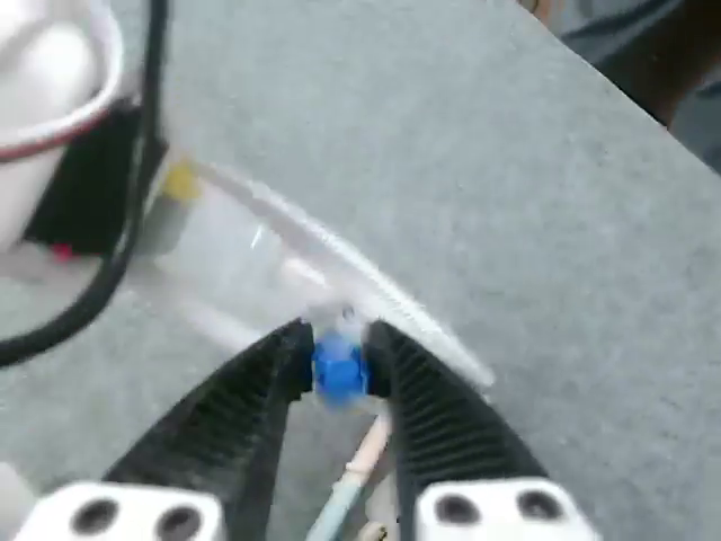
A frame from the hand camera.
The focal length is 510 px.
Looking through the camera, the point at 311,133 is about 38.8 cm away.
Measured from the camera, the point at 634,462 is 30.8 cm away.
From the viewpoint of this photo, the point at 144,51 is 39.7 cm away.
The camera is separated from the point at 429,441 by 8.8 cm.
